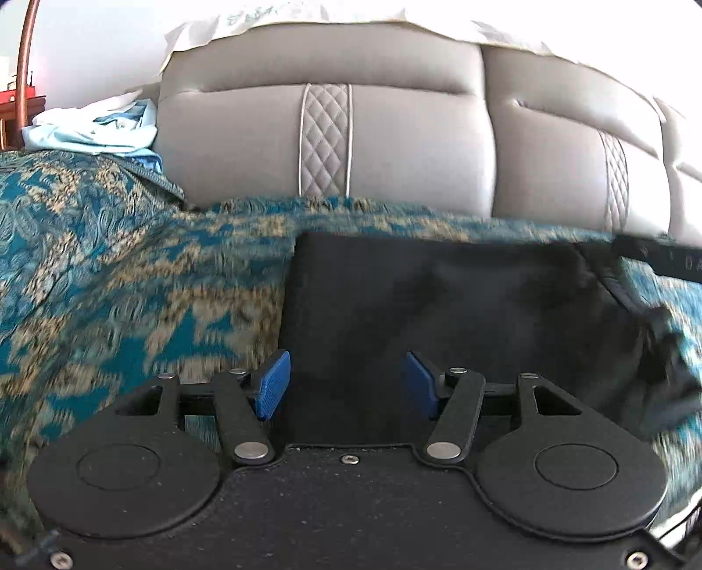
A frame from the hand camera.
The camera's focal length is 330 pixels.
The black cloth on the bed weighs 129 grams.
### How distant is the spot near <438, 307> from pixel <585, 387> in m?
roughly 0.126 m

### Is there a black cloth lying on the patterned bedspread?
Yes, there is.

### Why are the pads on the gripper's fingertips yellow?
They aren't yellow; they're blue.

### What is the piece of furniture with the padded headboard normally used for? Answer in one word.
Sleeping

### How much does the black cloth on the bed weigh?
The black cloth weighs 129 grams.

